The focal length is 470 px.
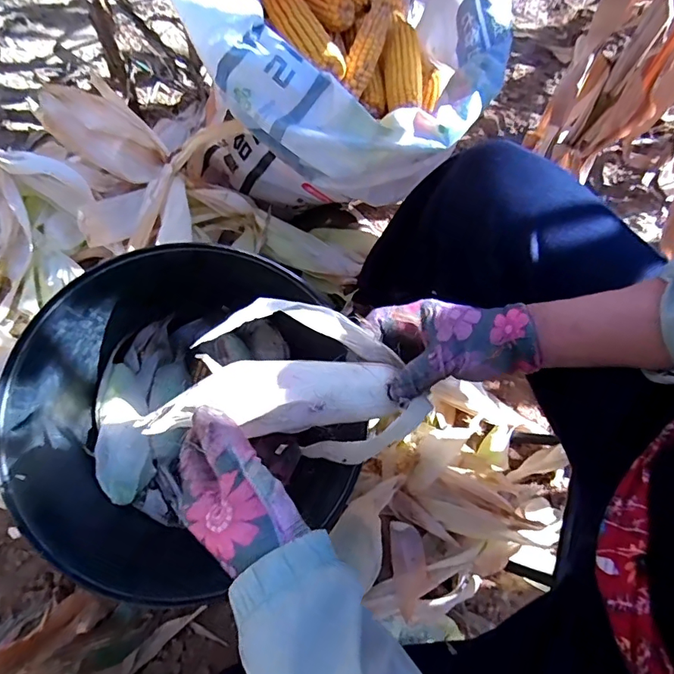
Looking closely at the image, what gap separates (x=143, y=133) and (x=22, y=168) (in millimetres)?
158

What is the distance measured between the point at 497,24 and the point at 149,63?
2.590 ft

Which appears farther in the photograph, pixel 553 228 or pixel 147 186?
pixel 147 186

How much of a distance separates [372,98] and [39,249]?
1.671 feet

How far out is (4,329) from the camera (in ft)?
2.065

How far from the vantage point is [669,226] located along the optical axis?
1.926 feet

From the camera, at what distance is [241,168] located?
719 millimetres

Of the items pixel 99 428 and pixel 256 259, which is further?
pixel 99 428

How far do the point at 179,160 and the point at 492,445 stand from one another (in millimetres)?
615

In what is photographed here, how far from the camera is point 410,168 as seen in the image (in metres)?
0.589

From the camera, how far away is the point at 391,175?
0.591 m

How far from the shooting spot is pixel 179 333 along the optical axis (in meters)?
0.680

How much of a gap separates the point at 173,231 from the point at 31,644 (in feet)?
1.645

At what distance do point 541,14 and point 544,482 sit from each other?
1.156m

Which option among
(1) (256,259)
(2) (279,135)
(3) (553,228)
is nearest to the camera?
(3) (553,228)

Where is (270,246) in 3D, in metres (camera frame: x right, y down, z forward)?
(-0.104, -0.143, 0.753)

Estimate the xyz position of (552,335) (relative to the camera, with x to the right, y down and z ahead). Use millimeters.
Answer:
(158, -1, 343)

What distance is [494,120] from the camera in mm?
992

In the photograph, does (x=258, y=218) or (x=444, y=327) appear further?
(x=258, y=218)

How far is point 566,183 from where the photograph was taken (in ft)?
1.354

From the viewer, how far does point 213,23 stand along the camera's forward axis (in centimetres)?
46.3

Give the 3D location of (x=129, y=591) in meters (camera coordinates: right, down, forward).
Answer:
(-0.167, 0.206, 0.390)

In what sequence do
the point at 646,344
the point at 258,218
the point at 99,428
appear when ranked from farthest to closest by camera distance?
the point at 258,218
the point at 99,428
the point at 646,344
